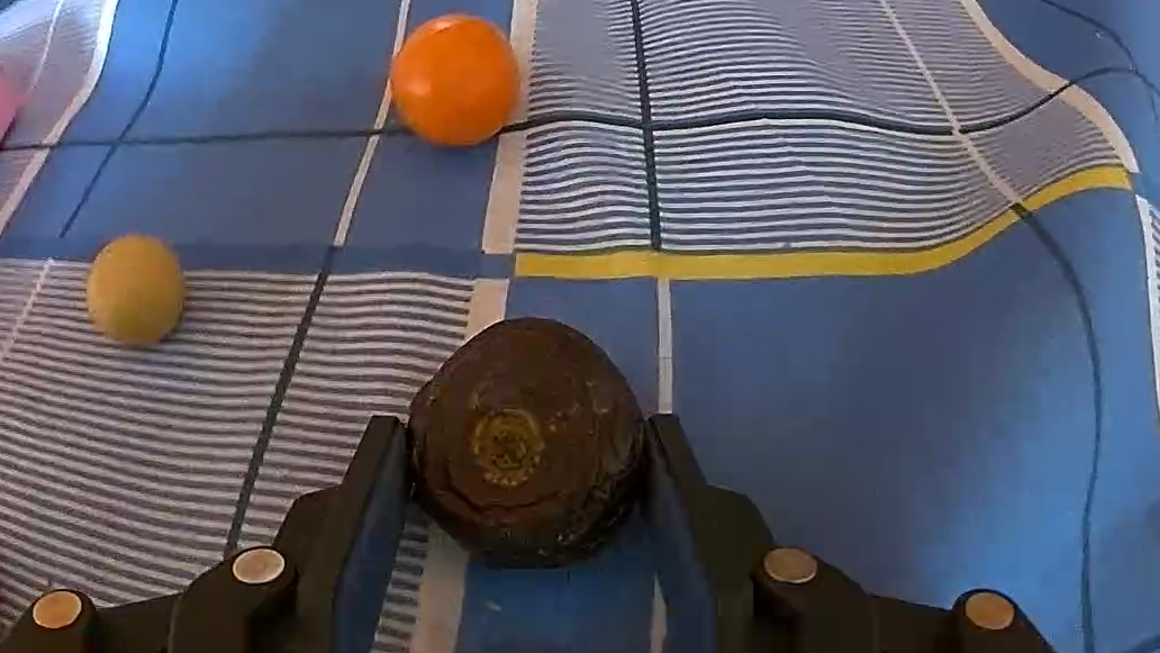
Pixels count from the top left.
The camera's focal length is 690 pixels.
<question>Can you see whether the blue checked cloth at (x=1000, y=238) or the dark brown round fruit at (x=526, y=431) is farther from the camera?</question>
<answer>the blue checked cloth</answer>
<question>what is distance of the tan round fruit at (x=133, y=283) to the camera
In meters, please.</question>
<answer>0.143 meters</answer>
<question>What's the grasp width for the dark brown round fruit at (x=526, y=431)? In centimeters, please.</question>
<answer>3.9 centimeters</answer>
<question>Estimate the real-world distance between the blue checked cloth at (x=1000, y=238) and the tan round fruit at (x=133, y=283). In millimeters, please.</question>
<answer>207 millimeters</answer>
